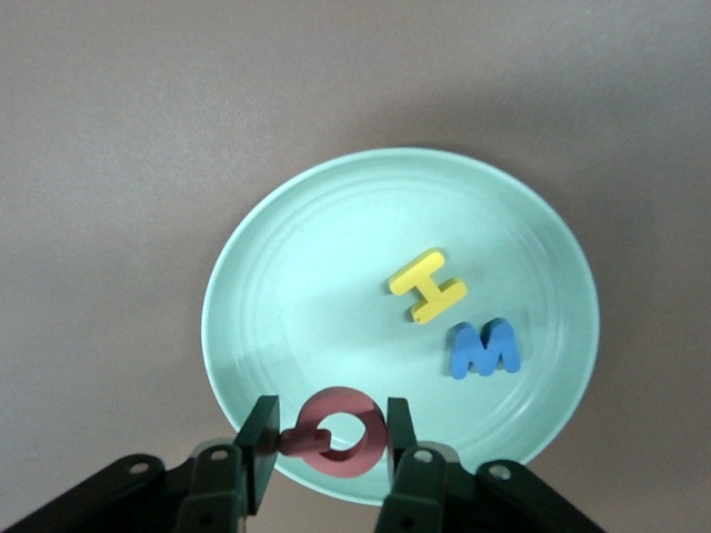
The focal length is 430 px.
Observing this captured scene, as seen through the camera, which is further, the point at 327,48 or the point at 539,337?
the point at 539,337

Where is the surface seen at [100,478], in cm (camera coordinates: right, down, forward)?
(-6.3, 5.0, 10.4)

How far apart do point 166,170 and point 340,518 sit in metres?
0.244

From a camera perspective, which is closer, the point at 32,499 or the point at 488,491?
the point at 488,491

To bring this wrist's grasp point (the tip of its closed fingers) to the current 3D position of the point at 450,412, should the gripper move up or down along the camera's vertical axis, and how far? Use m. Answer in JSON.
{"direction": "down", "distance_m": 0.021}

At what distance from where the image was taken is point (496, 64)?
20.4 centimetres

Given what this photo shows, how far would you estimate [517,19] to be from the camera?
198mm

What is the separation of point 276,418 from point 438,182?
130 mm

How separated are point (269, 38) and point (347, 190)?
0.080 meters

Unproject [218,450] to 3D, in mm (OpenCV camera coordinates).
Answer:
(-39, 49, 118)

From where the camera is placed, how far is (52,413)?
265mm

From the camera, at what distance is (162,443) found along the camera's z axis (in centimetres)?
27.0

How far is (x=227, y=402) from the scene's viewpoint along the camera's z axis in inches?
9.05

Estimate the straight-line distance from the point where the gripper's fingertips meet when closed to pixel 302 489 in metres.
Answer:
0.143

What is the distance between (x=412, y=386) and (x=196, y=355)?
12.8 centimetres

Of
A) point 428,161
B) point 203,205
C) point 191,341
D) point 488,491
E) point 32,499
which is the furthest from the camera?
point 32,499

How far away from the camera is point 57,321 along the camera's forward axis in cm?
24.6

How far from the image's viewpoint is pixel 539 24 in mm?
199

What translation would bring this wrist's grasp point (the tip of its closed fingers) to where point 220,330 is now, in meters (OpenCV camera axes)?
(-0.062, -0.031, 0.061)

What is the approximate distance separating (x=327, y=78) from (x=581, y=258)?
0.148 m

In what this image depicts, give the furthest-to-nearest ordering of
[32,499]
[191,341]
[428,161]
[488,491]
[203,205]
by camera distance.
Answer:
[32,499], [191,341], [203,205], [428,161], [488,491]

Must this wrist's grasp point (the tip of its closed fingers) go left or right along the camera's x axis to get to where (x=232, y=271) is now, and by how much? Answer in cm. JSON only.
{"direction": "left", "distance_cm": 5.3}

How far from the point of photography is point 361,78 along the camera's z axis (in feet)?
0.677

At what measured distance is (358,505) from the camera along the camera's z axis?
0.284 m

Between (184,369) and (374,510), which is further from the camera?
(374,510)

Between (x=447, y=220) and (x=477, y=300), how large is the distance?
0.157ft

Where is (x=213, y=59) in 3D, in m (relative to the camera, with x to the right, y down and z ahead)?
(-0.070, -0.102, 0.205)
